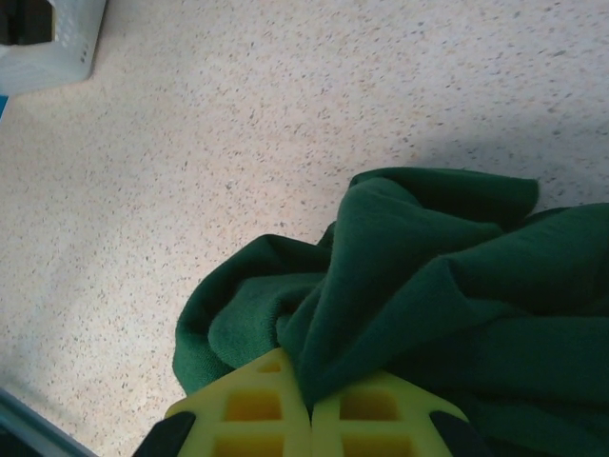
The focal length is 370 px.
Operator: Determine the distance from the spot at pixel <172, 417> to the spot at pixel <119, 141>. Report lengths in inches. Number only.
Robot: 17.6
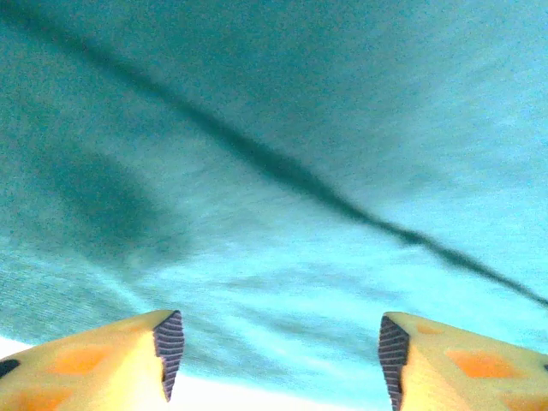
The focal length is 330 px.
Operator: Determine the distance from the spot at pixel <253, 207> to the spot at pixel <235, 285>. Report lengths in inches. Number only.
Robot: 1.4
